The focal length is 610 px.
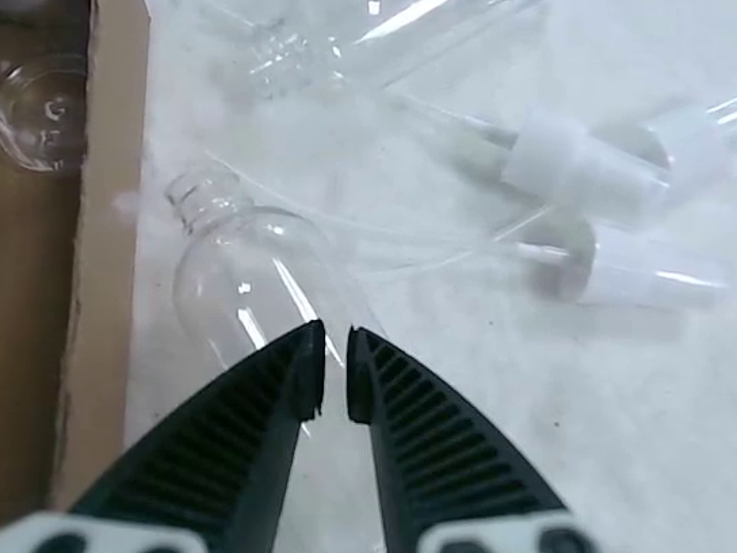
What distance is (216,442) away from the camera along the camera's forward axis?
9.7 centimetres

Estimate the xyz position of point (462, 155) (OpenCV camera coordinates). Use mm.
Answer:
(31, -40, 205)

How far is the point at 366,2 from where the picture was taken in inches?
8.52

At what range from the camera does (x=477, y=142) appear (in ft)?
0.68

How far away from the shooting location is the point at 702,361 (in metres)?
0.20

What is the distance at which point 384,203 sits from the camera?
0.648ft

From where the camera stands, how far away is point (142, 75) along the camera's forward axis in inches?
7.53

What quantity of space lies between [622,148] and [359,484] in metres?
0.13

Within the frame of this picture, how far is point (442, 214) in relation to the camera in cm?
19.9

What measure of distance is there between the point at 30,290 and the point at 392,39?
0.465 ft

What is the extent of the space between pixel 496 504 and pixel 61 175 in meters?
0.16

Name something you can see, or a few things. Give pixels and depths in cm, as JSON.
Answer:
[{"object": "box wall", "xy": [107, 221], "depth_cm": 15.1}]

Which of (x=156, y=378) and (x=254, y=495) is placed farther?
(x=156, y=378)

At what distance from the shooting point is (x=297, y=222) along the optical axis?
0.631ft

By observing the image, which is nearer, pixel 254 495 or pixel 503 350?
pixel 254 495

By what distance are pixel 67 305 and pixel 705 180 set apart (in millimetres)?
201

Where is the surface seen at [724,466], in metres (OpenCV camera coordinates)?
(0.105, 0.056, 0.188)
